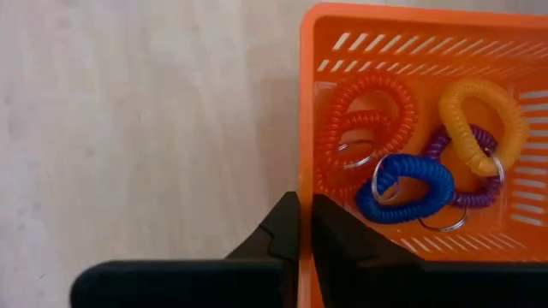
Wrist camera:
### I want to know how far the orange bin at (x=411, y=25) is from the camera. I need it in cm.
About 9.4 cm.

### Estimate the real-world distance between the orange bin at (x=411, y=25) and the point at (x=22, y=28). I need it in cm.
Straight line: 17.4 cm.

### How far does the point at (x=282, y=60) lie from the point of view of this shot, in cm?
I'd estimate 14.5 cm.

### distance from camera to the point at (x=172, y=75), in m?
The point at (x=172, y=75) sits about 0.140 m away.

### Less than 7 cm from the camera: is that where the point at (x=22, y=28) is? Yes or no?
No

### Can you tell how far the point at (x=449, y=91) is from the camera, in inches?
5.4 in, roughly.

